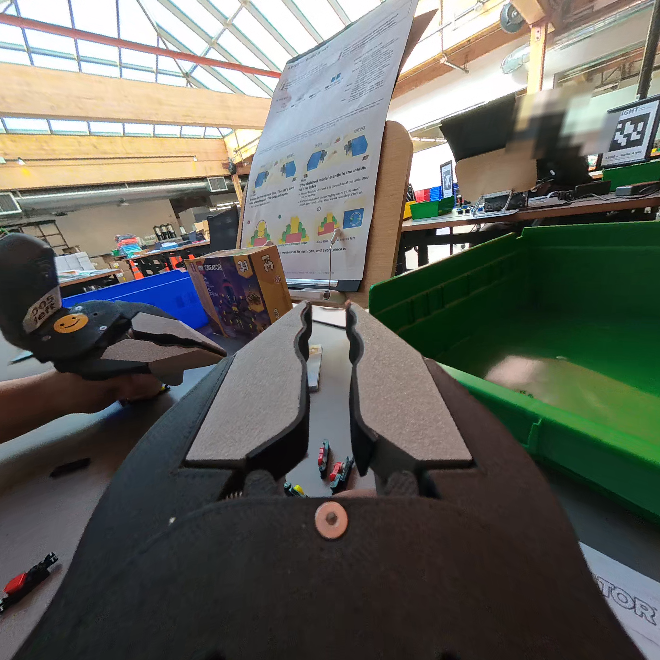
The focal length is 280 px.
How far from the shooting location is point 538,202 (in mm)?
1502

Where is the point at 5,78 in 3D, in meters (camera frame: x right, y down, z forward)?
(-4.061, -3.145, 3.464)

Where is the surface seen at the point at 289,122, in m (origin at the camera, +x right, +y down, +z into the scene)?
(-0.071, -0.359, 0.480)

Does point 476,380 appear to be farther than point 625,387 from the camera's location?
No

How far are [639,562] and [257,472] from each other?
18.6 centimetres

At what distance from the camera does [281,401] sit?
0.257ft

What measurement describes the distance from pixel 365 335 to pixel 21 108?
603.9cm

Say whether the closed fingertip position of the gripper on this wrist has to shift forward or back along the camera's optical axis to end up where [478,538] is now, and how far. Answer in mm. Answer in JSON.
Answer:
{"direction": "back", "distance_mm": 105}

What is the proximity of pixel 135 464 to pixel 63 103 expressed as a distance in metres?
6.092

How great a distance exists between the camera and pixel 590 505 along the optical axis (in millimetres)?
151

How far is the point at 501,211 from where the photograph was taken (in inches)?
55.74

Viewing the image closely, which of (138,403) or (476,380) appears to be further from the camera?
(138,403)

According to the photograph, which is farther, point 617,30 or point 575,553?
point 617,30

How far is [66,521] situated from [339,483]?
0.204 meters

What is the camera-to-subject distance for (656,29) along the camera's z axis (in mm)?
1523

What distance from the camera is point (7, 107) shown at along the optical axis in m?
3.514

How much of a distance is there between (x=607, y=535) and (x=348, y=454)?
144 mm

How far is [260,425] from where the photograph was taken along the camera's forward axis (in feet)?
0.235

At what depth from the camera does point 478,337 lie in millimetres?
330

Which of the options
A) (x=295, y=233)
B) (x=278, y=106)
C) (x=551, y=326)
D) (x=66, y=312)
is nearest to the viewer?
(x=66, y=312)

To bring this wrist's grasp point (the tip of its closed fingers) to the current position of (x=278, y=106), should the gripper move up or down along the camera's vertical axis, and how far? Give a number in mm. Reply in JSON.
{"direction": "up", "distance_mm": 403}

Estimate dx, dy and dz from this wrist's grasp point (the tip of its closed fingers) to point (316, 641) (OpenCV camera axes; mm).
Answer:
(-1, 56, -115)

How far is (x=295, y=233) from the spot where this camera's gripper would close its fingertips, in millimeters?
315

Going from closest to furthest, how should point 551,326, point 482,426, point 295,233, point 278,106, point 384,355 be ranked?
1. point 482,426
2. point 384,355
3. point 551,326
4. point 295,233
5. point 278,106

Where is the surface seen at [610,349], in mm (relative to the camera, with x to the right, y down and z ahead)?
(269, 18, 266)

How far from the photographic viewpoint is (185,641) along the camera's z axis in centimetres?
3.7

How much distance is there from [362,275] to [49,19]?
7.023 m
